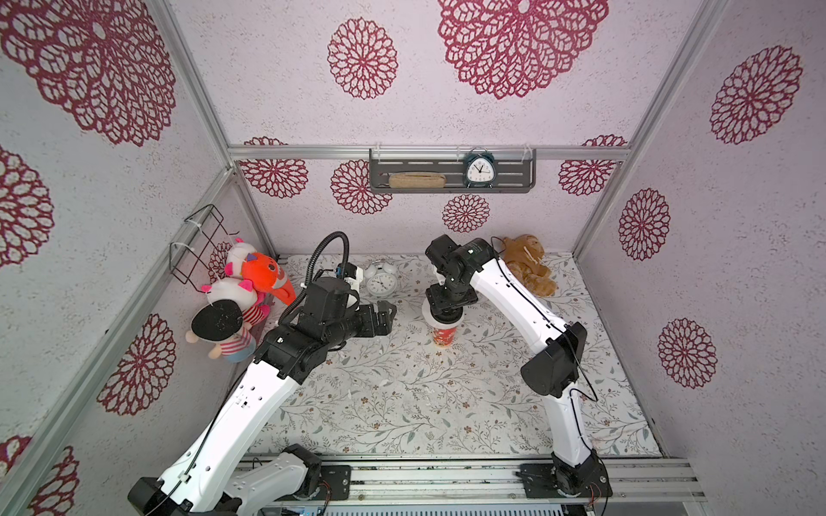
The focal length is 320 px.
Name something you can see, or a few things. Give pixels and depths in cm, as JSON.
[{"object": "white alarm clock", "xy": [382, 276], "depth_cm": 105.1}, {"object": "tan pouch on shelf", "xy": [397, 180], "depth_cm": 90.0}, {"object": "teal alarm clock on shelf", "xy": [480, 167], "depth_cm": 91.4}]
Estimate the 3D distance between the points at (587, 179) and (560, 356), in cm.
78.1
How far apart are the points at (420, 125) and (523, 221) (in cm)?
51.4
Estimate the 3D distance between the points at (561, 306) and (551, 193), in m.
0.39
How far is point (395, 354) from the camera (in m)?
0.97
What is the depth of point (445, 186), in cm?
93.0
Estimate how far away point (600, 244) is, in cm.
115.5
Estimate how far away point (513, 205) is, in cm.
112.7
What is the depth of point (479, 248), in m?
0.61
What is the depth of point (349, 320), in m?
0.59
